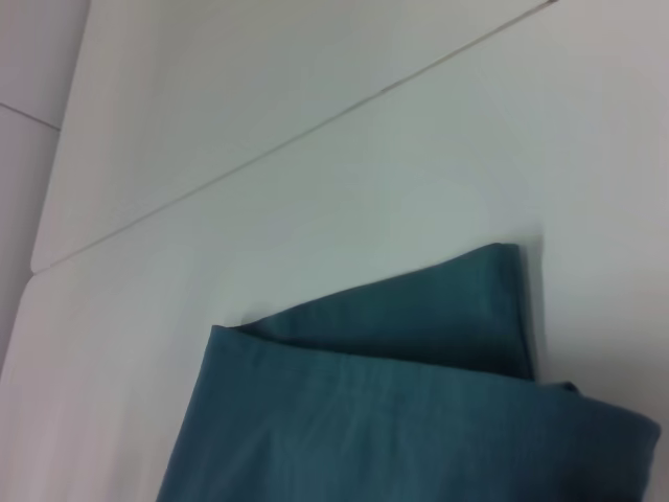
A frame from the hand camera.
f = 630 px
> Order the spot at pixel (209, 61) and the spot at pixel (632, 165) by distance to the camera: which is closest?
When the spot at pixel (209, 61) and the spot at pixel (632, 165) are compared by distance to the camera, the closer is the spot at pixel (632, 165).
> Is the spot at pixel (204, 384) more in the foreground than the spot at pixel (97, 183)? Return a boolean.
True
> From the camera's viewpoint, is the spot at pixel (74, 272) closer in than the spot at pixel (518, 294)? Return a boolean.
False
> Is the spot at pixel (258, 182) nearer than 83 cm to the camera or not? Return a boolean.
True
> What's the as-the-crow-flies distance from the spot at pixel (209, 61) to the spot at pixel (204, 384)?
Taking depth into account, the spot at pixel (209, 61) and the spot at pixel (204, 384) are 32.2 cm apart.
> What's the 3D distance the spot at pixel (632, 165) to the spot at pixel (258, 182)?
The vector from the spot at pixel (632, 165) to the spot at pixel (258, 182) has a length of 27.4 cm.
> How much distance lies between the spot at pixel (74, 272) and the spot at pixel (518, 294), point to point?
The distance of the spot at pixel (74, 272) from the spot at pixel (518, 294) is about 54.5 cm.
